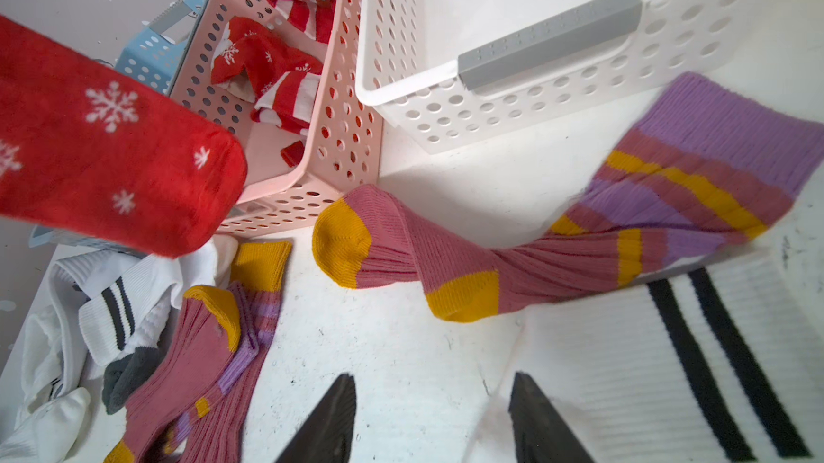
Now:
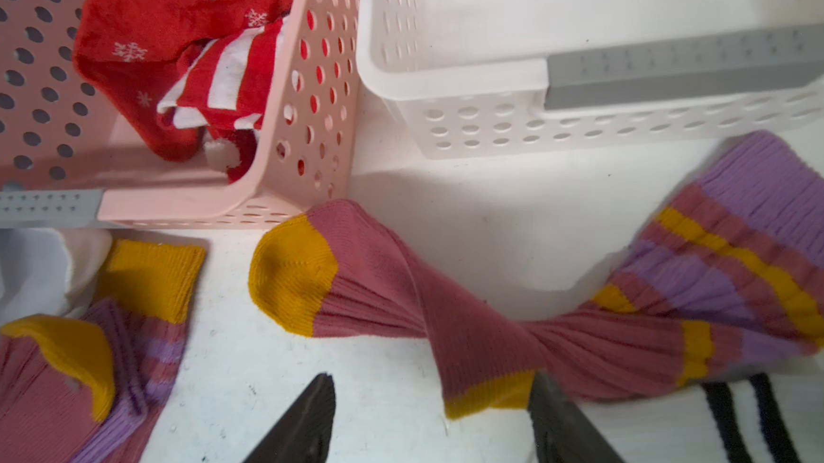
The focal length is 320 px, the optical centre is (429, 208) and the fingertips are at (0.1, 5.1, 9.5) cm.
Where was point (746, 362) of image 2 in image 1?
[677, 256]
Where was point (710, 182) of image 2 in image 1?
[645, 123]
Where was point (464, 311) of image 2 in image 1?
[442, 241]
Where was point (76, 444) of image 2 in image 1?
[220, 369]
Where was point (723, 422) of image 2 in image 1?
[665, 309]
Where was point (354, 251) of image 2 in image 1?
[376, 220]
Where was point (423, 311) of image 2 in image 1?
[412, 244]
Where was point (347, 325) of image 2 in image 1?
[377, 276]
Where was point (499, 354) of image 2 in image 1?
[463, 265]
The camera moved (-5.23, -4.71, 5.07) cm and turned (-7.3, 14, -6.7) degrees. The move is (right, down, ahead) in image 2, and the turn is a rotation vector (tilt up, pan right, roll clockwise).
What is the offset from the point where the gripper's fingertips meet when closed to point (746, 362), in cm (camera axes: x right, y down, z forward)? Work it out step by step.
Same point in image 1: (677, 256)
Lens distortion: small
With the camera's turn undone = (677, 256) rotated by (7.3, -14, 6.7) degrees = (564, 231)
Disparity in x = 564 − 746 = -182 px
Pixels from centre = 564 − 429 = 135 px
Depth = (focal length × move right − pixels from centre × move ahead) / disparity = (320 × (-5.23) − 135 × 5.07) / (-182) = (-1673.6 − 684.45) / (-182) = -2358.05 / (-182) = 13.0 cm
Right of the camera ≈ 12.9 cm
Down from the camera ≈ 5.9 cm
From the fingertips = (right, down, depth) − fingertips = (12.9, 5.9, 13.0) − (0.1, 5.1, 9.5) = (12.8, 0.8, 3.5) cm
Between the fingers? no
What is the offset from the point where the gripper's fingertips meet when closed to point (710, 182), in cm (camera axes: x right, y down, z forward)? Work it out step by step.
Same point in image 1: (645, 123)
Lens distortion: small
With the camera's turn undone = (645, 123) rotated by (7.3, -14, 6.7) degrees = (560, 111)
Disparity in x = 560 − 710 = -150 px
Pixels from centre = 560 − 429 = 131 px
Depth = (focal length × move right − pixels from centre × move ahead) / disparity = (320 × (-5.23) − 131 × 5.07) / (-150) = (-1673.6 − 664.17) / (-150) = -2337.77 / (-150) = 15.6 cm
Right of the camera = (x − centre x) × depth / focal length = (710 − 429) × 15.6 / 320 = 13.7 cm
Down from the camera = (y − centre y) × depth / focal length = (182 − 208) × 15.6 / 320 = -1.3 cm
From the fingertips = (right, down, depth) − fingertips = (13.7, -1.3, 15.6) − (0.1, 5.1, 9.5) = (13.6, -6.4, 6.1) cm
Between the fingers? no
